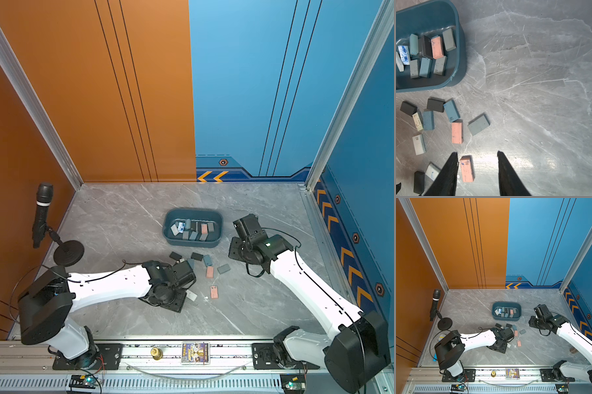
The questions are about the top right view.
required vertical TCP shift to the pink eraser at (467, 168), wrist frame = down 0.154 metres
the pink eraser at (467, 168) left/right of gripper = left
